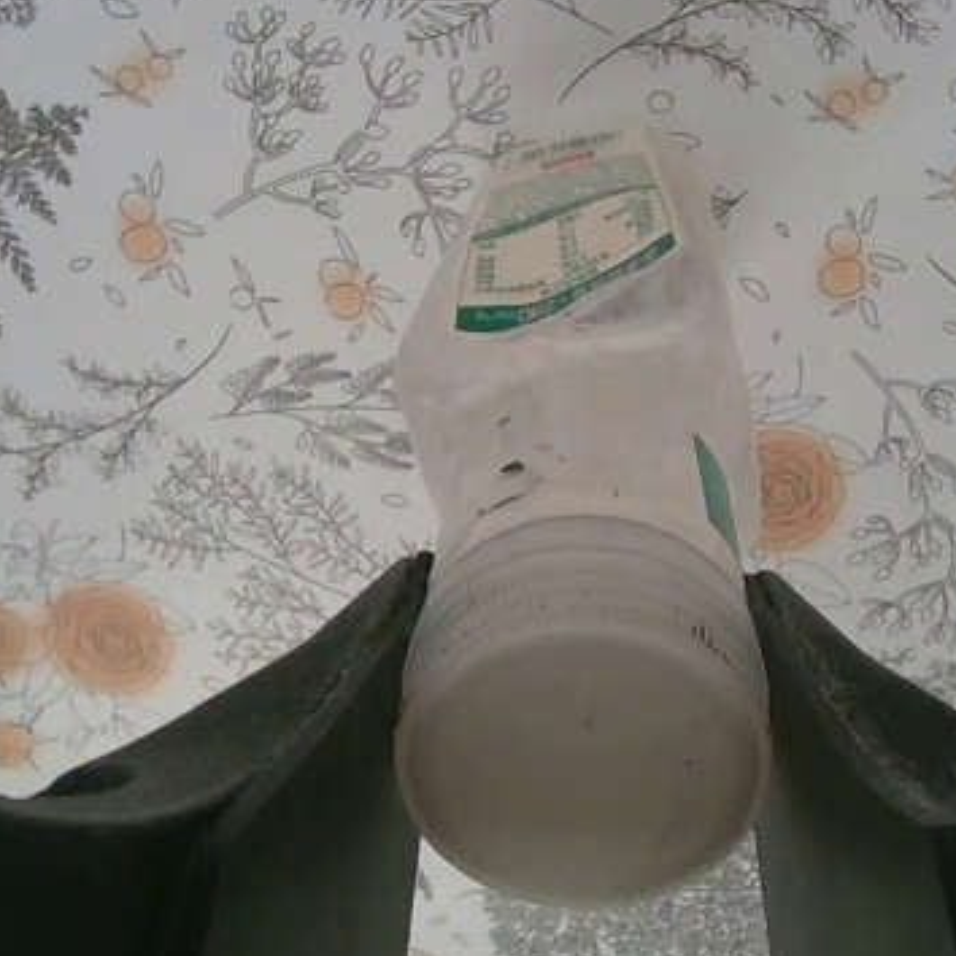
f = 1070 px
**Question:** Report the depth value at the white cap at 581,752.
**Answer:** 11.2 centimetres

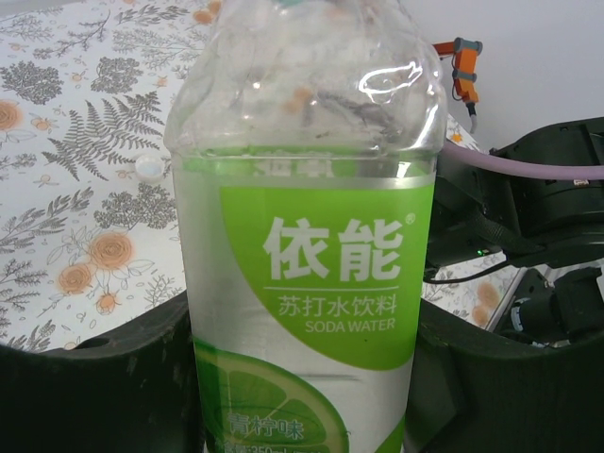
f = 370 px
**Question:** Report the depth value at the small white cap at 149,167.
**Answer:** 42.8 centimetres

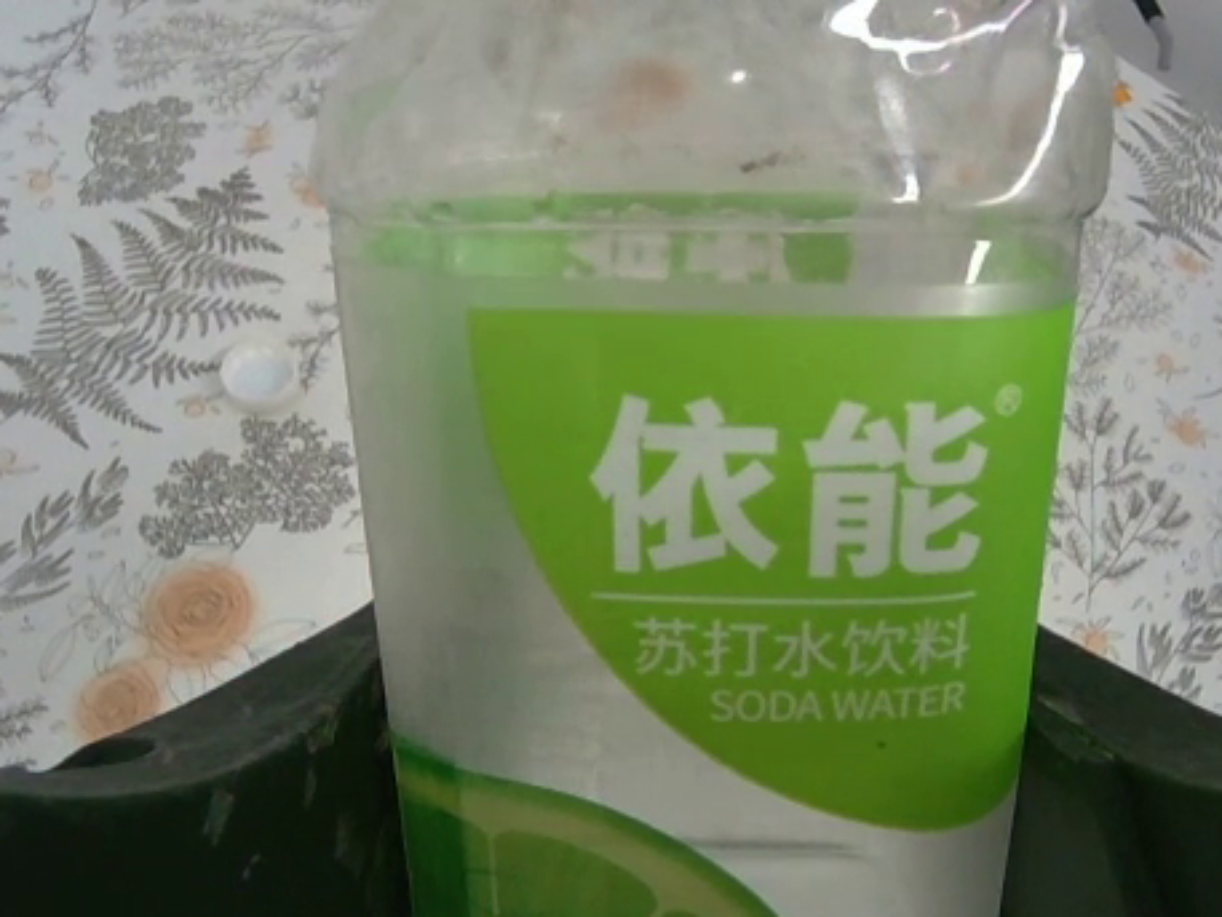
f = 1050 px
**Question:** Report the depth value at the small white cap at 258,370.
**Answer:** 45.6 centimetres

